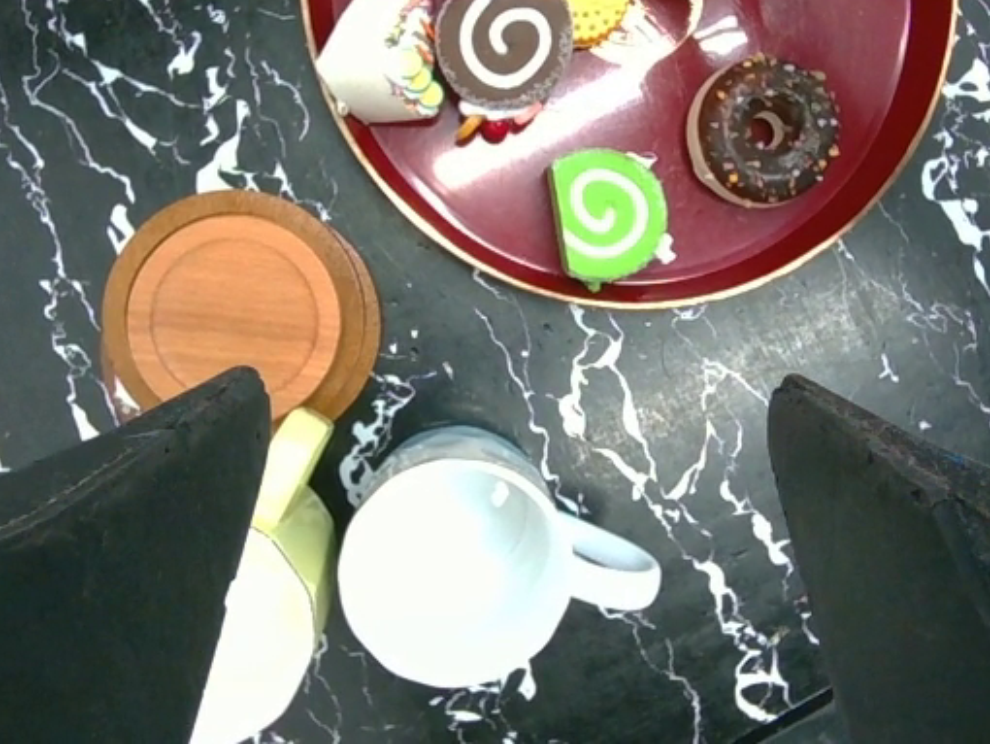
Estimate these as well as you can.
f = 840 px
The photo places the white mug located at x=466, y=564 at a depth of 13 inches.
In camera coordinates, the chocolate donut located at x=758, y=169 has a depth of 15 inches.
The real width of the chocolate donut located at x=758, y=169 is roughly 3 inches.
